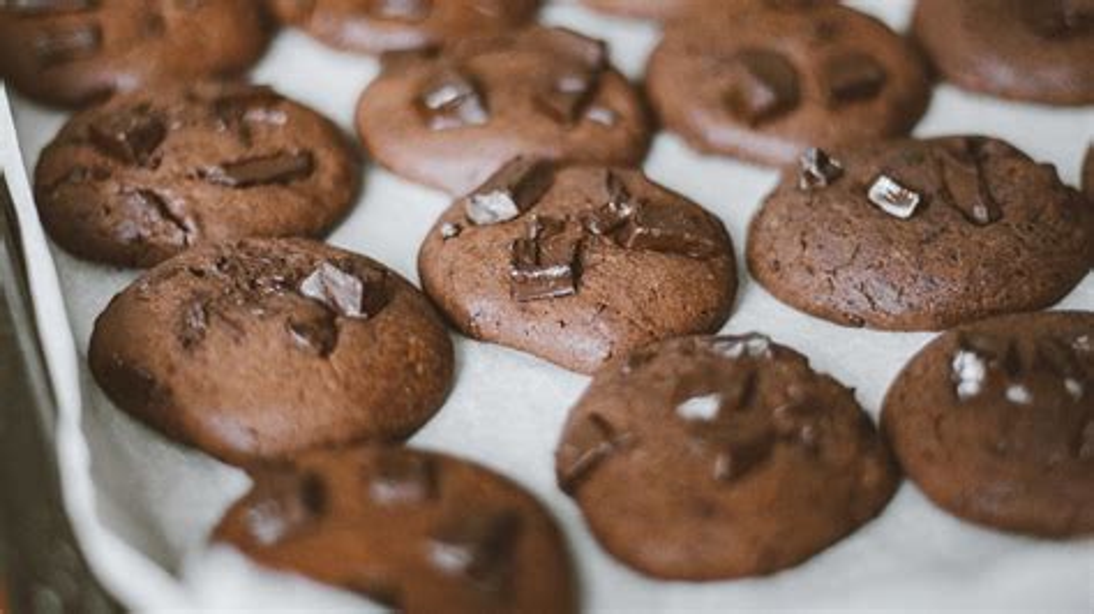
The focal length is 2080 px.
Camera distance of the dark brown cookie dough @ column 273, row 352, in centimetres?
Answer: 41.9
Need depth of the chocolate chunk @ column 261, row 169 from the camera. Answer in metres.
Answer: 0.468
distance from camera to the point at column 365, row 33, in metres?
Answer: 0.522
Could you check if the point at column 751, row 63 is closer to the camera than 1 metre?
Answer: yep
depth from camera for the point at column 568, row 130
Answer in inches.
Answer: 19.2
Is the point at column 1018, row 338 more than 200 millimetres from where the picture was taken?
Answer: yep
